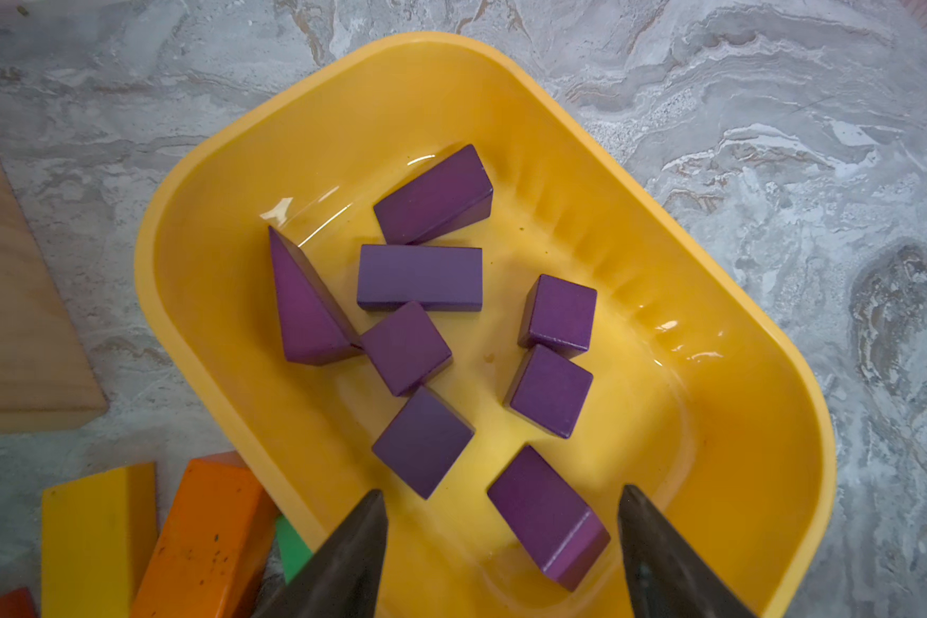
A gripper sweeps horizontally across the image from the left edge to the right edge. Which does it pass first, the yellow block at (100, 509) or the purple brick at (559, 530)? Answer in JSON. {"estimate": "the yellow block"}
A person facing the same way as the camera: which side of the yellow block at (100, 509) is the purple brick at (559, 530) on for them, left or right? Answer in JSON. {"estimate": "right"}
